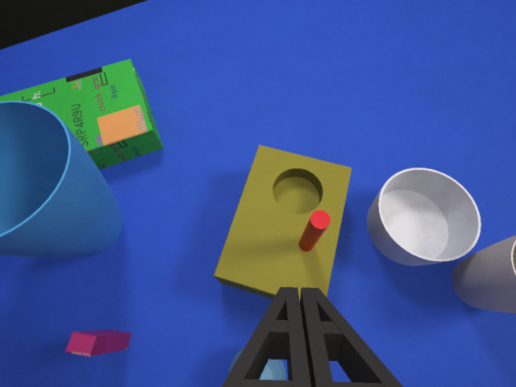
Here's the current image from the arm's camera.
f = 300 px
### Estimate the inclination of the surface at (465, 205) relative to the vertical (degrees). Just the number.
4

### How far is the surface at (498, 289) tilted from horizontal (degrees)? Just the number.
88

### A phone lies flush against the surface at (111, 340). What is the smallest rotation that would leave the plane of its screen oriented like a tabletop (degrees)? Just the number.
90

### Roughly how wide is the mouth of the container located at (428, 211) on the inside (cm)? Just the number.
7

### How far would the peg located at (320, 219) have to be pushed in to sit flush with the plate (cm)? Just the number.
6

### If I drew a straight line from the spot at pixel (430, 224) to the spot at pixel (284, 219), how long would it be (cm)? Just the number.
14

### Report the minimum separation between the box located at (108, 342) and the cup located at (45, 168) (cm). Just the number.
5

